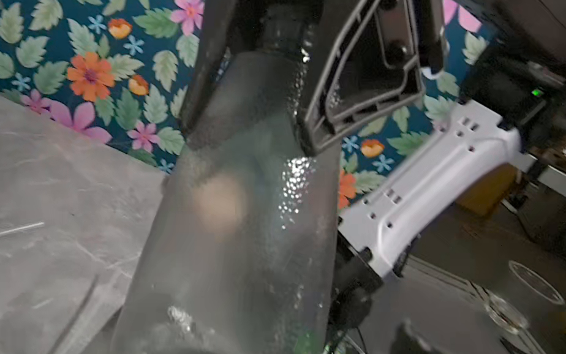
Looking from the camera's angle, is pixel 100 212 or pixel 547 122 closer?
pixel 547 122

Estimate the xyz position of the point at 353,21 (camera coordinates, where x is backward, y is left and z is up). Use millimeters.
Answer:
(-146, -23, 51)

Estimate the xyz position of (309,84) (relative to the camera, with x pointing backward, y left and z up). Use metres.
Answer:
(-0.138, -0.008, 0.029)

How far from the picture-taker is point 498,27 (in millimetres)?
339

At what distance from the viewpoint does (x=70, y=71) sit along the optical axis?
665mm

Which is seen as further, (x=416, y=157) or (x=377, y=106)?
(x=416, y=157)

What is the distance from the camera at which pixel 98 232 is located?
52.7 cm

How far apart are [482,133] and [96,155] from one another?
1.812 feet

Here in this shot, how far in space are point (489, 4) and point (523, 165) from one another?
0.221 m

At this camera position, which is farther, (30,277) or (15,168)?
(15,168)

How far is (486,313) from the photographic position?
982 millimetres

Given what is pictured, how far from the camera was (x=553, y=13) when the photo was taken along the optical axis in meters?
0.356

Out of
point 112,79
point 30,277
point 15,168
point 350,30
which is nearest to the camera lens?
point 350,30

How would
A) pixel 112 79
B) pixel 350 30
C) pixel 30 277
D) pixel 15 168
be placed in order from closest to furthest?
pixel 350 30 < pixel 30 277 < pixel 15 168 < pixel 112 79

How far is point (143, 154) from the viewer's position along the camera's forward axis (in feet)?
2.475

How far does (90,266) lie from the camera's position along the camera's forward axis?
478 mm

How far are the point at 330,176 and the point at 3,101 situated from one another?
711 millimetres

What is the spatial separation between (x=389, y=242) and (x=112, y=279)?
31.5 cm

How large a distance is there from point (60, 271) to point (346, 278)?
314 mm

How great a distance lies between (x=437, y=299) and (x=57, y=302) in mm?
721

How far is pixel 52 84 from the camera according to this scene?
671mm

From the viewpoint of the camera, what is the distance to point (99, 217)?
550 mm

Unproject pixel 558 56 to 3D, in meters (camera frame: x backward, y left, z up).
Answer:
(-0.394, -0.226, 0.099)
